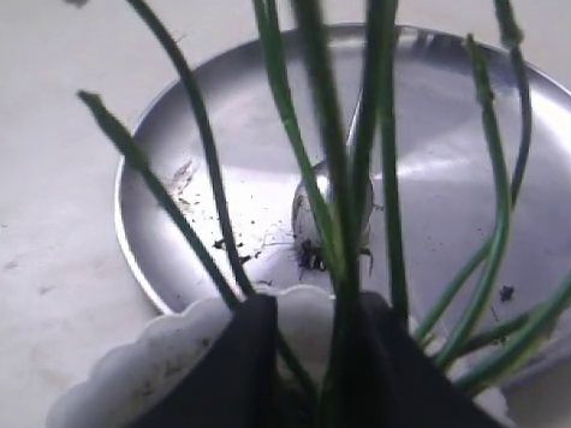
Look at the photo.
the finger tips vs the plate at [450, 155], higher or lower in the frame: lower
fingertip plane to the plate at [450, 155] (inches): 8
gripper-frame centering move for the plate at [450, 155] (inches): 3 to the right, then 1 down
